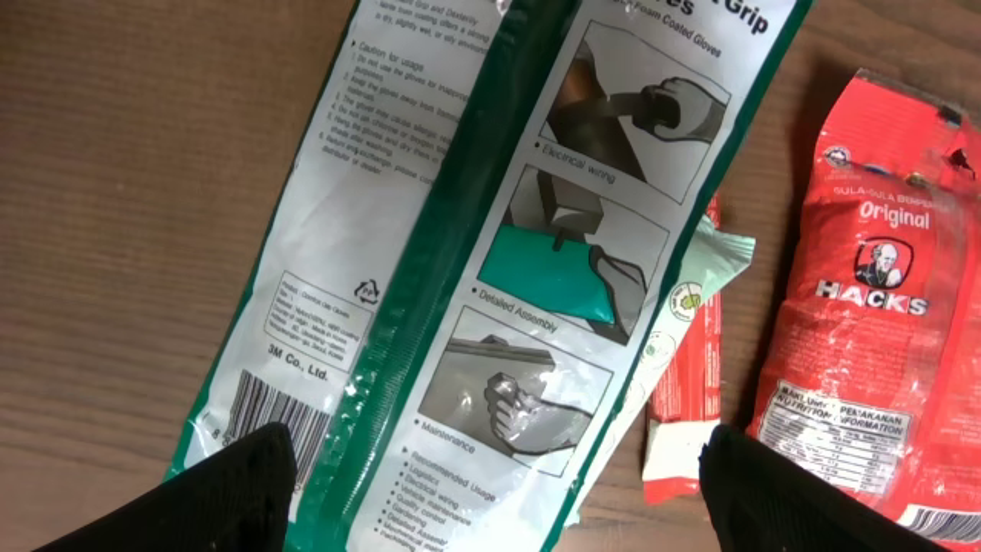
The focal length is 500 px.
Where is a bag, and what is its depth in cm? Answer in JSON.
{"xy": [610, 75], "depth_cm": 14.6}
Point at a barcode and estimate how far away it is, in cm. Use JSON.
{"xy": [264, 405], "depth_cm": 16.2}
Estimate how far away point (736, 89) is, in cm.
15.0
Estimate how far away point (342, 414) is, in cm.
15.8
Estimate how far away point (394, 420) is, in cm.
15.6
